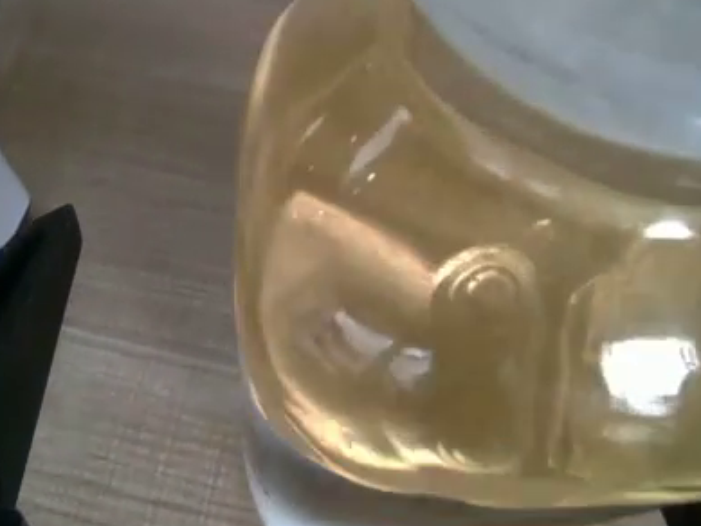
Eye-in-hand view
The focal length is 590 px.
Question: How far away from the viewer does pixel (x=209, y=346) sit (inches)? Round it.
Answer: I'd say 7 inches.

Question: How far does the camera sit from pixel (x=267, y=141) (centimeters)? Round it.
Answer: Pixel (x=267, y=141) sits about 22 centimeters away.

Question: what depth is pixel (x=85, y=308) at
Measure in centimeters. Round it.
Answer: Its depth is about 18 centimeters.

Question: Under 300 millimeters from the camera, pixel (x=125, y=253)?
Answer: yes

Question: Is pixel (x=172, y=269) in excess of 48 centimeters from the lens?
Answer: no

